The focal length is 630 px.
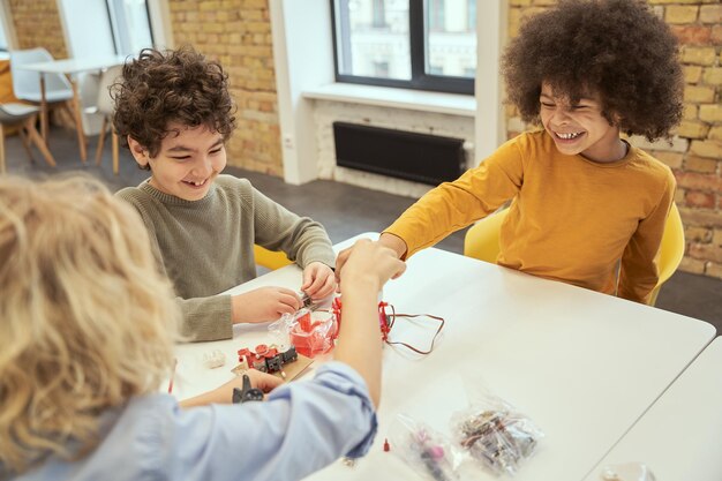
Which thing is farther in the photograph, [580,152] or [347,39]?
[347,39]

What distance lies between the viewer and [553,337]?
1.25 m

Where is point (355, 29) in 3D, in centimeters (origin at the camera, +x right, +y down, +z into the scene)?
(-4, -151, 450)

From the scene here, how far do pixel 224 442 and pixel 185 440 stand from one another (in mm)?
41

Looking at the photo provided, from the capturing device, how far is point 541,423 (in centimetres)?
101

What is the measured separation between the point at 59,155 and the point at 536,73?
5585 millimetres

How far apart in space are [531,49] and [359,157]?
2886 millimetres

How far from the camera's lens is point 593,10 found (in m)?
1.49

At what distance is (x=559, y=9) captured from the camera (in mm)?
1565

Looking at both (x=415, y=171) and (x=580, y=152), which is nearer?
(x=580, y=152)

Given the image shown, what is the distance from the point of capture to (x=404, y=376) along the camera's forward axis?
3.78 ft

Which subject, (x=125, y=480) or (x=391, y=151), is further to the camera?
(x=391, y=151)

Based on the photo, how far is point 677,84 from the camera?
1554 mm

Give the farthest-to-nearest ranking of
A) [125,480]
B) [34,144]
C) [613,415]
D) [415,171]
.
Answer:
[34,144] > [415,171] > [613,415] > [125,480]

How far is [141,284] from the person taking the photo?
2.08ft

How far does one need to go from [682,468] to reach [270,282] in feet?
3.21

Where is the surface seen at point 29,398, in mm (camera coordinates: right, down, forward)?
(-299, 142, 566)

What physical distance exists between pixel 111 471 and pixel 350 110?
4.02 meters

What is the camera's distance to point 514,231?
170cm

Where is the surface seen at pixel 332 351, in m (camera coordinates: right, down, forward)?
(-0.06, 0.22, 1.25)

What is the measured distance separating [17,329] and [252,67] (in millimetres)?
4466

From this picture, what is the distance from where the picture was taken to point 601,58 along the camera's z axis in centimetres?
143

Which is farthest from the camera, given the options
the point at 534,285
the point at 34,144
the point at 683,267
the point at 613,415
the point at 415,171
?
the point at 34,144
